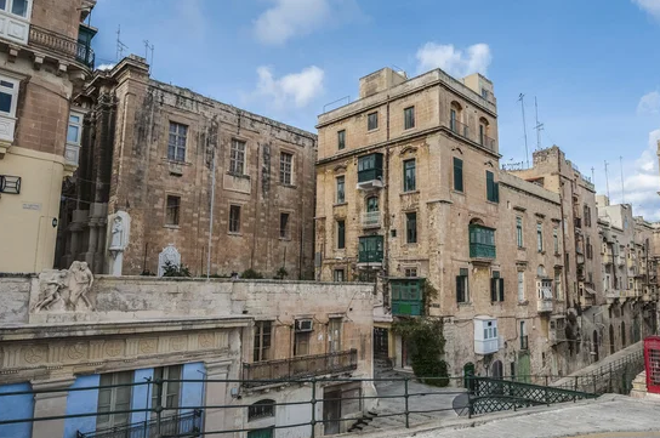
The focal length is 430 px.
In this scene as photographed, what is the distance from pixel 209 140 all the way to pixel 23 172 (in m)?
11.0

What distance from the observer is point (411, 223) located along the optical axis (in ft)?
78.2

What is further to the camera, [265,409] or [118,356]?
[265,409]

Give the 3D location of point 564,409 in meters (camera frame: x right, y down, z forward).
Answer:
(5.88, 4.76, 10.55)

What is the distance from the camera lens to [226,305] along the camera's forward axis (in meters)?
13.6

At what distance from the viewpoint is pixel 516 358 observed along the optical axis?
86.6 ft

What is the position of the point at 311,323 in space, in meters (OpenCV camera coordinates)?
(-0.70, 3.92, 16.08)

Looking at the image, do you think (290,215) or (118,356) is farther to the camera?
(290,215)

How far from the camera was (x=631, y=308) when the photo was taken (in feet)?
146

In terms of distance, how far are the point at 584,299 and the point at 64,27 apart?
38537mm

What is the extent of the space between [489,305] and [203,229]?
663 inches

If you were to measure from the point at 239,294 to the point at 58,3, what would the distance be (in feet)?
39.0

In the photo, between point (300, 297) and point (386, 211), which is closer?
point (300, 297)

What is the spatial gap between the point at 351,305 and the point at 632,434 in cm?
1063

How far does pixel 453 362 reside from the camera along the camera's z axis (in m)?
21.6

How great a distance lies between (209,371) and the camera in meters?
12.7

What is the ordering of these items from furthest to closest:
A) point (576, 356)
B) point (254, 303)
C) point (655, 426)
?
point (576, 356) > point (254, 303) > point (655, 426)

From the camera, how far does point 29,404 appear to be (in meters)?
9.76

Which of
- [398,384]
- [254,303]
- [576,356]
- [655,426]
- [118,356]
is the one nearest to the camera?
[655,426]

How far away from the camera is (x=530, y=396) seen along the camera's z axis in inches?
770

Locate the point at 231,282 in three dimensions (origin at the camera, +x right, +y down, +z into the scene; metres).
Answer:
(-3.19, 2.04, 13.90)

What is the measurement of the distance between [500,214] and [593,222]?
17.8 m

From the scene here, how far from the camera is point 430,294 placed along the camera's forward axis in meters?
22.0
